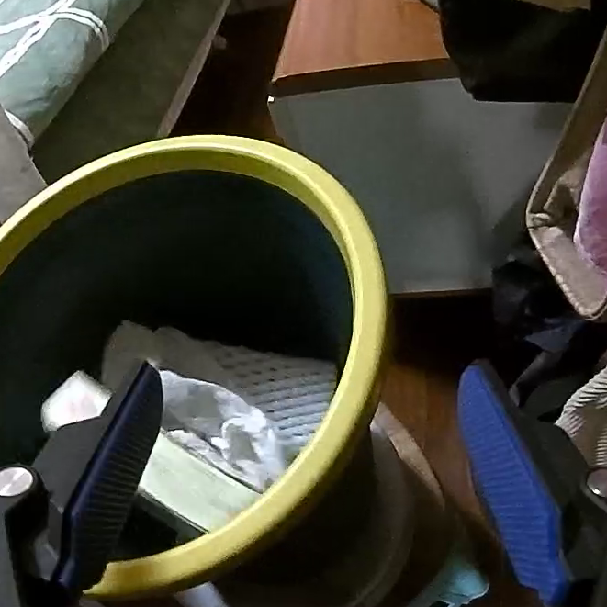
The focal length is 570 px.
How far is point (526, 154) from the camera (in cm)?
59.0
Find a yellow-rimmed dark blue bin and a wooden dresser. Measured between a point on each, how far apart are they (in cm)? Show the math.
Yellow-rimmed dark blue bin: at (209, 237), depth ≈ 32.8 cm
Wooden dresser: at (439, 166), depth ≈ 61.8 cm
Offset in the image plane ≈ 21.7 cm
Depth offset = 61.8 - 32.8 = 29.0 cm
Total distance = sqrt(offset in the image plane^2 + depth offset^2) = sqrt(21.7^2 + 29.0^2) = 36.2 cm
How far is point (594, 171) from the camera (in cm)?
18.1
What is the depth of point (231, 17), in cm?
212.1
